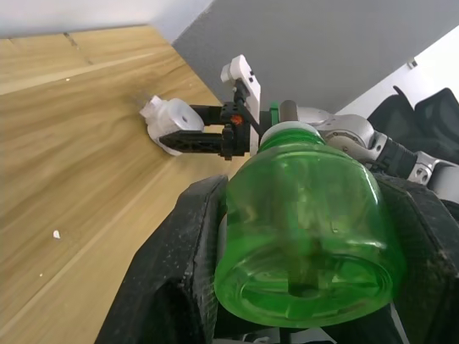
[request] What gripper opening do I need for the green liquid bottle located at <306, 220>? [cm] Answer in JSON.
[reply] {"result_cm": 3.7}
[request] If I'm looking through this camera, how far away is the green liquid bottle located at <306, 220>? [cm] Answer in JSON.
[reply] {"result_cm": 6.6}
